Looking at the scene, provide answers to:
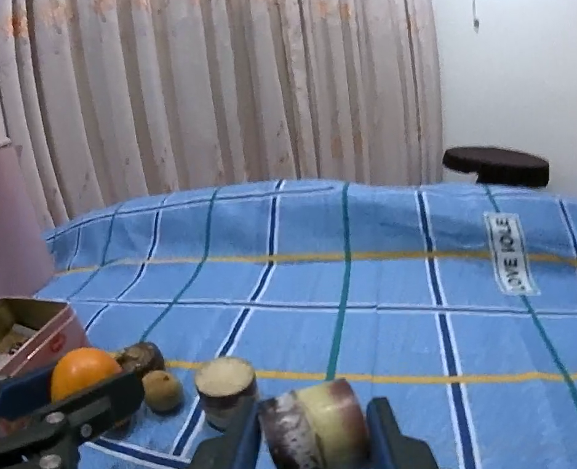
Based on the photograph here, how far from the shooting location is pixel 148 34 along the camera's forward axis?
106.3 centimetres

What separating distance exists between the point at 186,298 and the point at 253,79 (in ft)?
4.063

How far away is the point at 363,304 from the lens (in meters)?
0.283

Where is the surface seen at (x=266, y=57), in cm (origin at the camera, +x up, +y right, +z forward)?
(68.8, -9.2, 133.8)

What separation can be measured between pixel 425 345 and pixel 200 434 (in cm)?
15.2

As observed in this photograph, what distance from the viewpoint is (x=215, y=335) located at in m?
0.272

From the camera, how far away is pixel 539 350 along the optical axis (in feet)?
0.662

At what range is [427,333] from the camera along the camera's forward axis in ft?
0.784

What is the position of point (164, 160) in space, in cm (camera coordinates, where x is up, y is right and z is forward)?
(26.1, -41.5, 121.6)

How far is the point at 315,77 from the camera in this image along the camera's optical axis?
156.2 cm

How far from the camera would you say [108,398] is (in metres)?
0.120

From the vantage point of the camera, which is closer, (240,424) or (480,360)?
(240,424)

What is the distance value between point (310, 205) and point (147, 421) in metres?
0.260

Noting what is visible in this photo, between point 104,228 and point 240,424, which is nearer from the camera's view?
point 240,424

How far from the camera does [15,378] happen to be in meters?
0.126

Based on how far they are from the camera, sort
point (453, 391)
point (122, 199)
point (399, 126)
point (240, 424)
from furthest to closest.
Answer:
point (399, 126) → point (122, 199) → point (453, 391) → point (240, 424)

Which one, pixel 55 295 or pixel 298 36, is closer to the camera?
pixel 55 295

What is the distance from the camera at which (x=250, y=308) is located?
0.301 metres

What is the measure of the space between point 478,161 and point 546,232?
66.38 inches

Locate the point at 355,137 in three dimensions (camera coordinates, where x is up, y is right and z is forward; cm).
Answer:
(49.7, 32.8, 184.0)

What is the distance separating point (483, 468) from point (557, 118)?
249.9cm

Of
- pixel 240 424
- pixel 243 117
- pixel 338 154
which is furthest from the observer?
pixel 338 154

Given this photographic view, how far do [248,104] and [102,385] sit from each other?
140.8 centimetres
